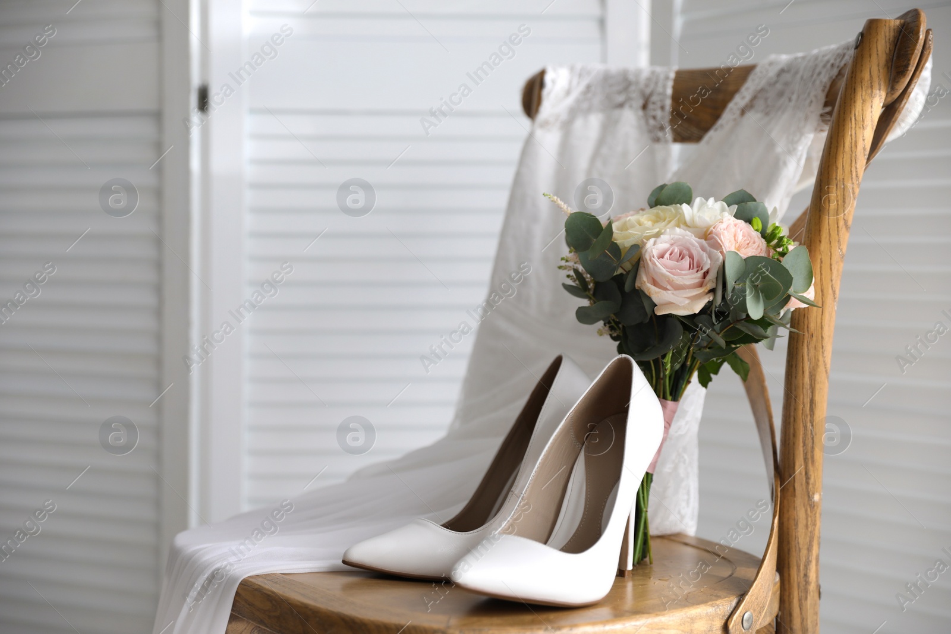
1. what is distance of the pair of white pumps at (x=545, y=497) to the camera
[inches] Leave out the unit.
31.0
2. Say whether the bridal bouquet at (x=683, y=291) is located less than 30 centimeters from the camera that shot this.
No.
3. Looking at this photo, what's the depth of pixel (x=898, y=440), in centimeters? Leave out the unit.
112.7
